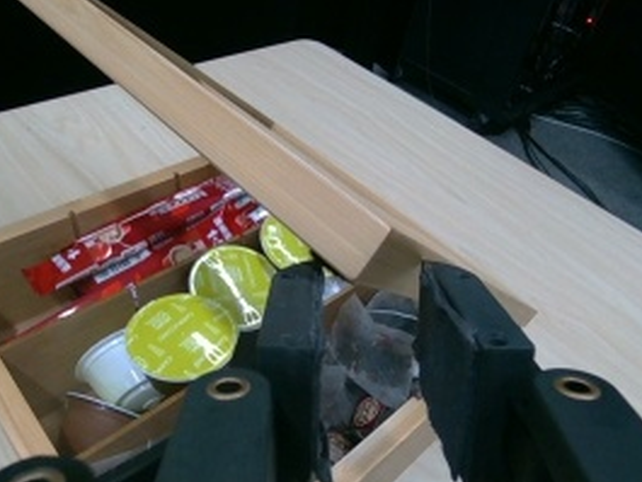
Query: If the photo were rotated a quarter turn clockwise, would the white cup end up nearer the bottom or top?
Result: Top.
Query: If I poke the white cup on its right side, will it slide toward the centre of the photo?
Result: No.
